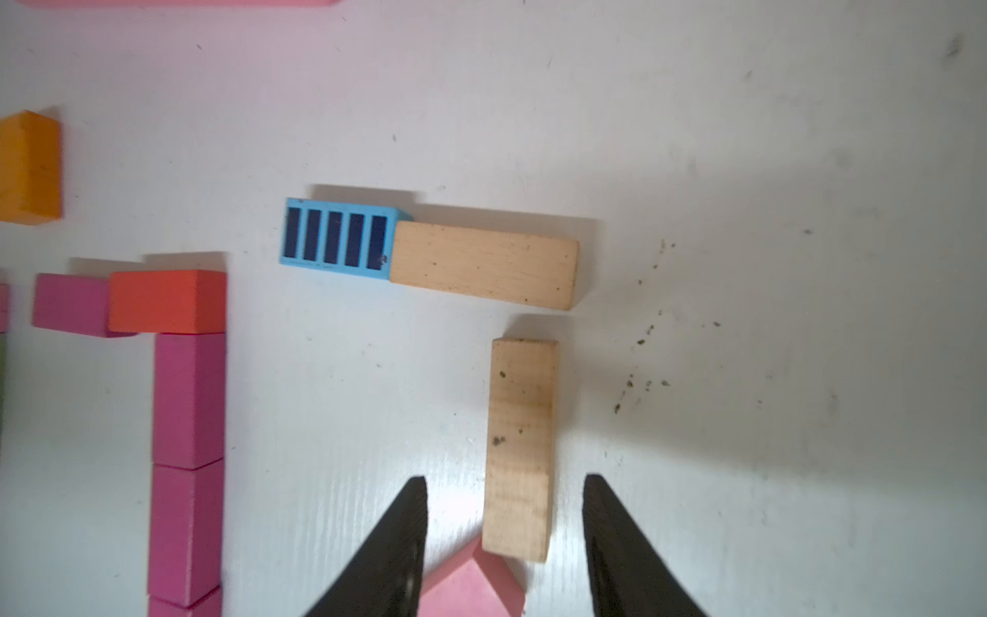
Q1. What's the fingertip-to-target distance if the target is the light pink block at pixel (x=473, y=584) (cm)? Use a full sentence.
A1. The straight-line distance between the gripper tips and the light pink block at pixel (x=473, y=584) is 6.9 cm.

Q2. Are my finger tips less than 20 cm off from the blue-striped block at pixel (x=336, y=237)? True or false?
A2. true

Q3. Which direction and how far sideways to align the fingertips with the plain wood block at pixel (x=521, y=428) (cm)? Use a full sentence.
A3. The lateral move that lines the hand up with the plain wood block at pixel (x=521, y=428) is 0.8 cm to the right.

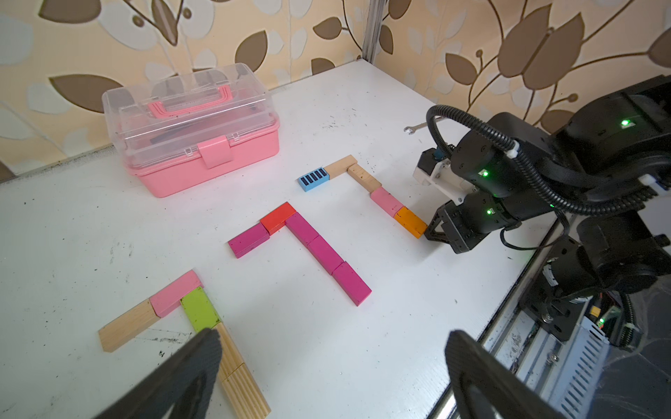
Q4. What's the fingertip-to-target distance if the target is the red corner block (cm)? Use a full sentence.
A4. The straight-line distance between the gripper tips and the red corner block is 32.7 cm.

